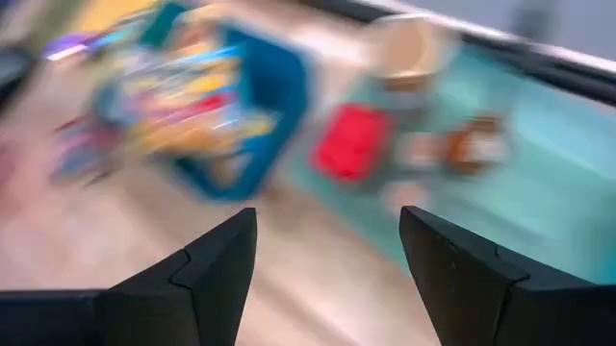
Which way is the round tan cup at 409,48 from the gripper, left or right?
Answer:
Right, as far as I can tell.
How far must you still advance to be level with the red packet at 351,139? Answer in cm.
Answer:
The red packet at 351,139: 16.1 centimetres.
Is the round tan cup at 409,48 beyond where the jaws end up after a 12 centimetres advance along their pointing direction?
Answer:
yes
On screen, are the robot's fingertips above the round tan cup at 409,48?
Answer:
No.
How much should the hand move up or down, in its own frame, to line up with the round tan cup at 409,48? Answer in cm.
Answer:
Move 5.9 centimetres up.
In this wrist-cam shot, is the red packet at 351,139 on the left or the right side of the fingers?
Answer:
Right, judging by the image.
